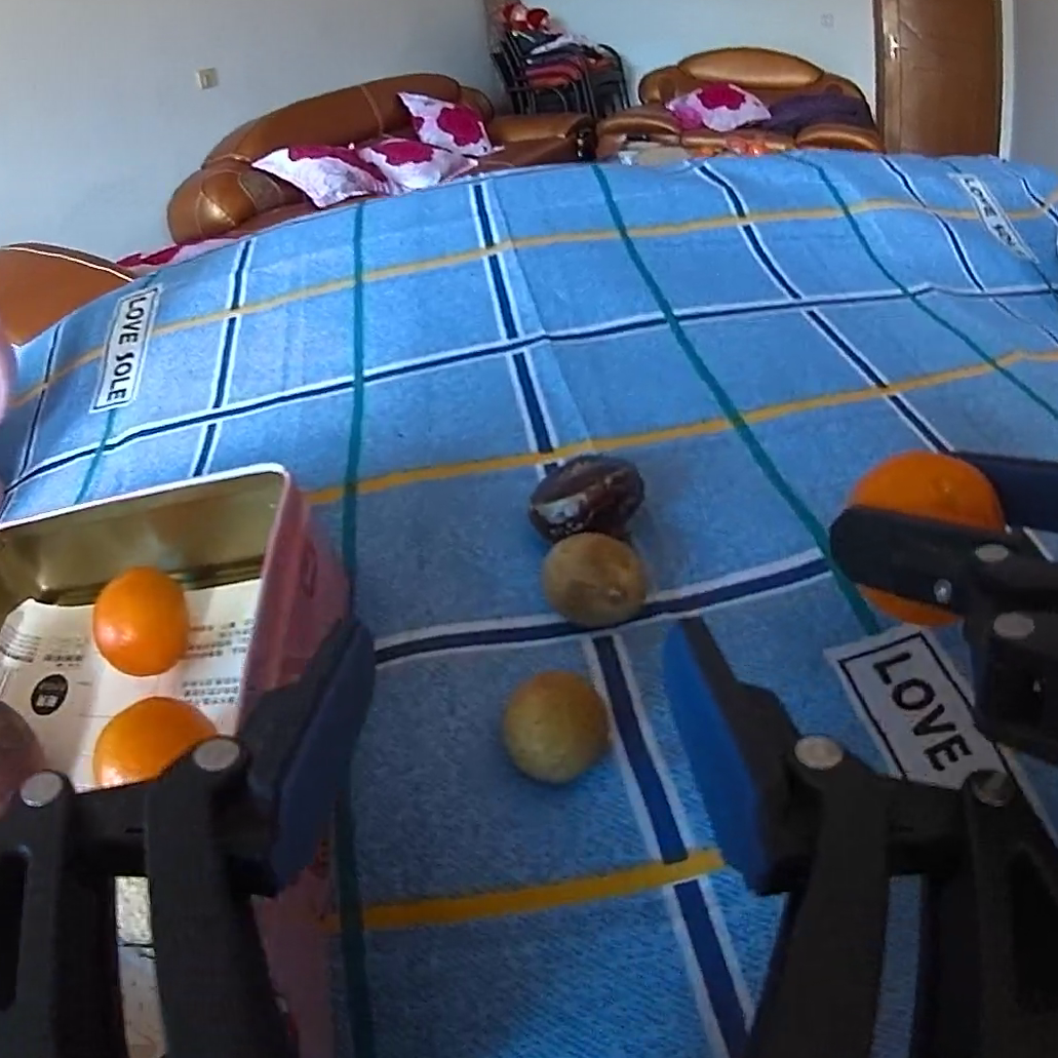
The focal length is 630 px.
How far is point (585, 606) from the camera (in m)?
0.17
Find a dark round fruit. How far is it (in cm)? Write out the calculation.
Pixel: (594, 491)
Edges: (528, 503), (644, 491)
Apparent span = sqrt((644 - 528)**2 + (503 - 491)**2) = 117 px
Actual span ~ 3.6 cm
Depth = focal length * actual span / apparent span = 630 * 3.6 / 117 = 19.4 cm
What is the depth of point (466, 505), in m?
0.22
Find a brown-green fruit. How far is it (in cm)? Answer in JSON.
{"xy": [554, 728], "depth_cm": 13.4}
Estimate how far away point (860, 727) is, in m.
0.14
